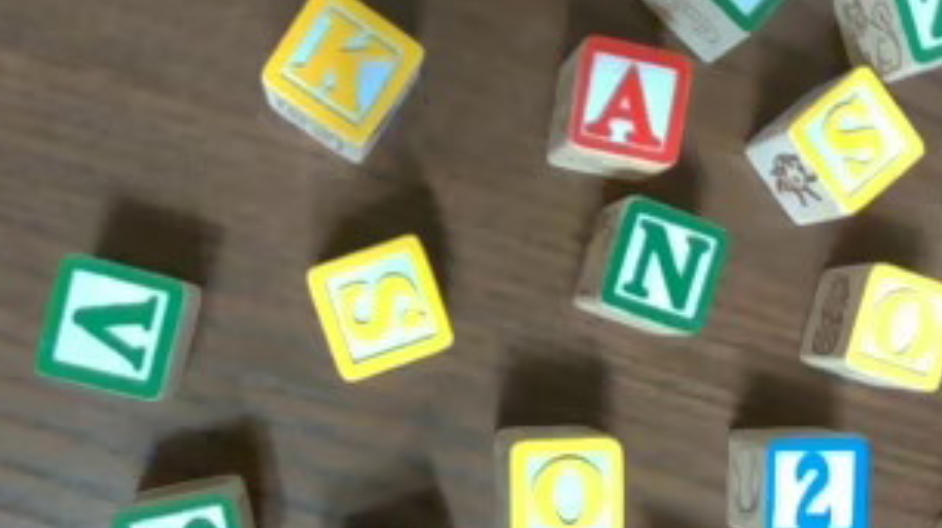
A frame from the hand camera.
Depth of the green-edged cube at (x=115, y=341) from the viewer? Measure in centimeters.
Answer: 24.2 centimeters.
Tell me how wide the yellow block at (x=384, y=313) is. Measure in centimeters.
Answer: 3.0 centimeters.
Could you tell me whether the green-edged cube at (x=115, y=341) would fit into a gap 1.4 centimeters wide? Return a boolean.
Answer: False
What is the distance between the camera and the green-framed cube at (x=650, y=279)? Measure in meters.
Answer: 0.263 meters.
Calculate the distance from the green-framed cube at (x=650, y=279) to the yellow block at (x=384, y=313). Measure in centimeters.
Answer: 7.0 centimeters.
